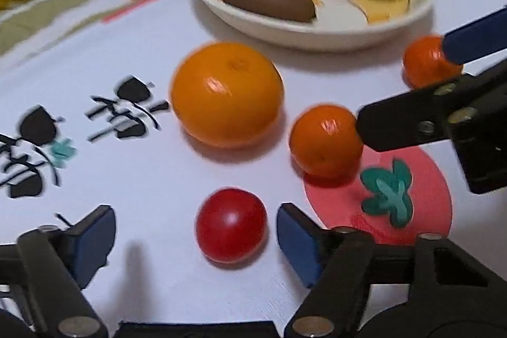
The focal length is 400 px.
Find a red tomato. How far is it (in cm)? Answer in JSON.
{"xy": [231, 225], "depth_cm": 16.3}
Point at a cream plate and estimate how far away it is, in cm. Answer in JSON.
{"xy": [379, 28], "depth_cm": 21.3}
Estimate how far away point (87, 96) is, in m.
0.26
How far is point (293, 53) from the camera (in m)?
0.26
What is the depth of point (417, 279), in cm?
7.0
